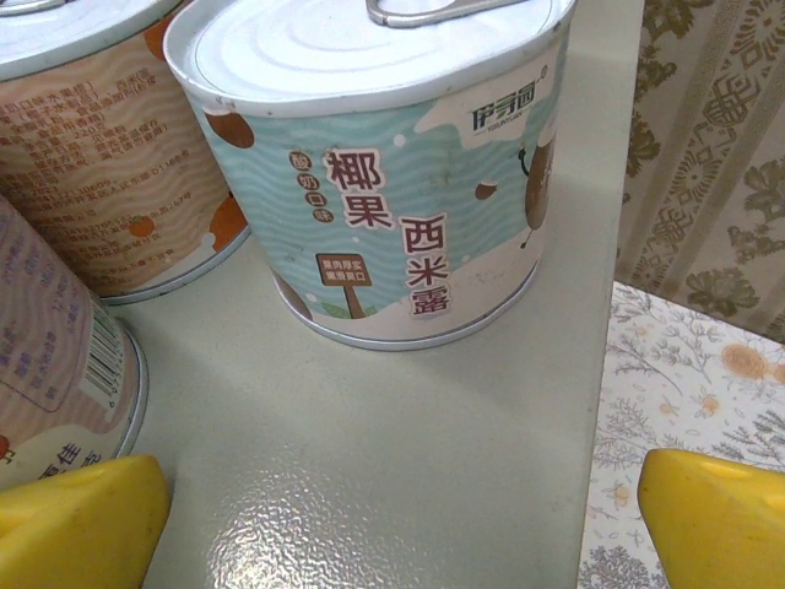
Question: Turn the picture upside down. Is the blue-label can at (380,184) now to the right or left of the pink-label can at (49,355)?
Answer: left

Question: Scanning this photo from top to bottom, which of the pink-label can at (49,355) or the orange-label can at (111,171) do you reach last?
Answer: the pink-label can

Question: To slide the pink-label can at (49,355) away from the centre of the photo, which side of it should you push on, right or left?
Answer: right

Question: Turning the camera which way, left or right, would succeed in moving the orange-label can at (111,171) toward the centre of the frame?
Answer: left

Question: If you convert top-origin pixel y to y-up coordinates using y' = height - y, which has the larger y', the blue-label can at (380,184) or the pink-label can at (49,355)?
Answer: the blue-label can

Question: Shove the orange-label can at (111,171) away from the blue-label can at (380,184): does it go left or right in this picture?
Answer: left

